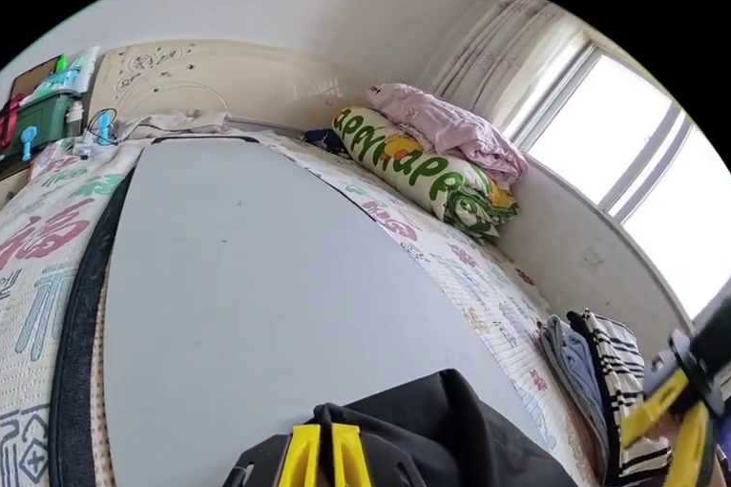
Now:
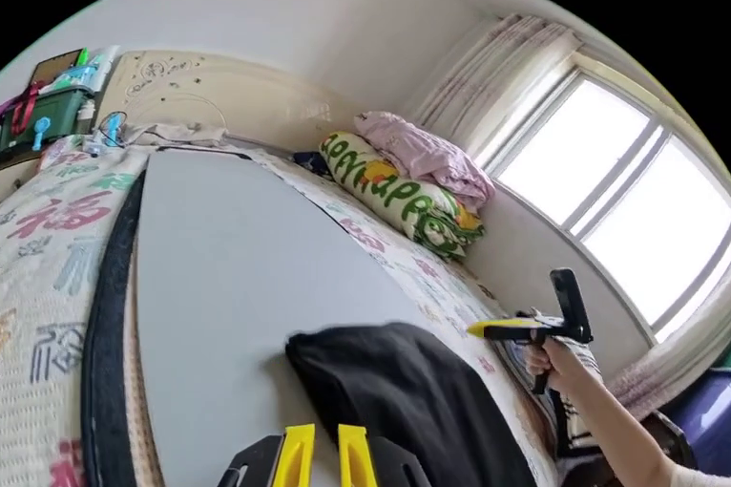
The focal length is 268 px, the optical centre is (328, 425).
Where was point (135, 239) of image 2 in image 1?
[108, 264]
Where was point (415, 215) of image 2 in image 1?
[445, 193]
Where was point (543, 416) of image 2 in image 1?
[594, 439]
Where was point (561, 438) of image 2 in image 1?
[612, 466]
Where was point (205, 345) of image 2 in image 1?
[193, 432]
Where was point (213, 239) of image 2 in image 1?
[204, 250]
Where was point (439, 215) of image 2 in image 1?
[470, 193]
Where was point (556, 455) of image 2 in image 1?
[604, 482]
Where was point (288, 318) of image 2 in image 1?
[306, 365]
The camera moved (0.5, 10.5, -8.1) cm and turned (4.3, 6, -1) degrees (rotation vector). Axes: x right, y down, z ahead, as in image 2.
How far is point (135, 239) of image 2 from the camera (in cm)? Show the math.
In image 1: (108, 264)
Lens distortion: too large to triangulate
Depth by eye: about 31.1 cm
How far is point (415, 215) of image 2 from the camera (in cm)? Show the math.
In image 1: (445, 193)
Lens distortion: too large to triangulate
Depth by eye: about 111.6 cm
